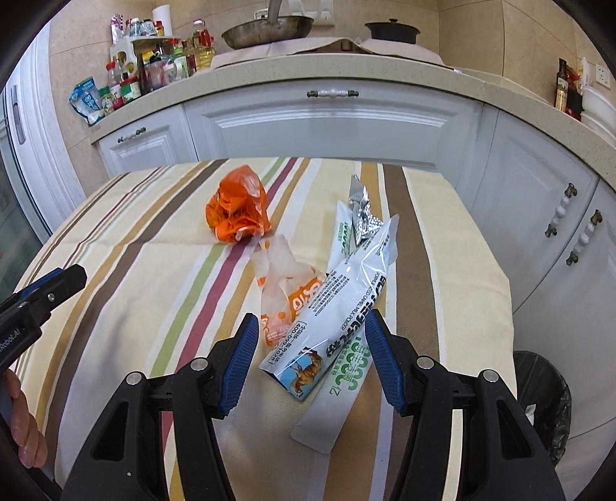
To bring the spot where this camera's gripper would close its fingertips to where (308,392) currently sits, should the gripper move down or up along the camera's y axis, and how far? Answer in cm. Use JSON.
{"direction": "down", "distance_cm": 3.9}

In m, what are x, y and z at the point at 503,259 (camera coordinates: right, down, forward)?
(0.477, 0.001, 0.444)

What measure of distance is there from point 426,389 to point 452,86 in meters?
0.637

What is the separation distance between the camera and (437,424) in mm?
47

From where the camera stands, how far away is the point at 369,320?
0.112m

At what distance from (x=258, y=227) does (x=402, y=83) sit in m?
0.520

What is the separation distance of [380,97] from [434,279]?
494 mm

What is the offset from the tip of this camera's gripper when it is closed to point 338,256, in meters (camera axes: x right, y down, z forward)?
(0.019, -0.039, 0.050)

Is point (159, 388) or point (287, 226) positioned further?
point (287, 226)

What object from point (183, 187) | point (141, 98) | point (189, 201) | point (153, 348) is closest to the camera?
point (153, 348)

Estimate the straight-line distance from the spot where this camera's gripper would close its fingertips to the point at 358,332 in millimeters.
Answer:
29

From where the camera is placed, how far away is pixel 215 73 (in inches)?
15.58

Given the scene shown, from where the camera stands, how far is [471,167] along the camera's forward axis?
538mm

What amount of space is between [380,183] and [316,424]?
265 millimetres

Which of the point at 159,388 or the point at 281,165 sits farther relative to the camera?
the point at 281,165

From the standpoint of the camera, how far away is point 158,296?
6.73 inches

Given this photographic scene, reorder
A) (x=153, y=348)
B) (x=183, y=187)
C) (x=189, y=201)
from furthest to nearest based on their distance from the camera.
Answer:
(x=183, y=187) → (x=189, y=201) → (x=153, y=348)

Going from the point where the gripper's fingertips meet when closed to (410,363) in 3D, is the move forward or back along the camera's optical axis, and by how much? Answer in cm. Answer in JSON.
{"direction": "back", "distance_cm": 5.2}

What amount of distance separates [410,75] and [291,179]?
41.7 centimetres

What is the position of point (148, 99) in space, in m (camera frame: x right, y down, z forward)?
(-0.442, -0.433, 0.414)

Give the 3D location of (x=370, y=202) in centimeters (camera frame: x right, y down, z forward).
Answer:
(6.5, -6.1, 24.7)

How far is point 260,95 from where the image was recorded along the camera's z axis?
1.505 ft

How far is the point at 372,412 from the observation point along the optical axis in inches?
4.25

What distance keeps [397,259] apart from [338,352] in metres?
0.099

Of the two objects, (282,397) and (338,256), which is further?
(338,256)

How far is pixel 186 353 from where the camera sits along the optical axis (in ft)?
0.448

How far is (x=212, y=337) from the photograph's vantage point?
0.146 m
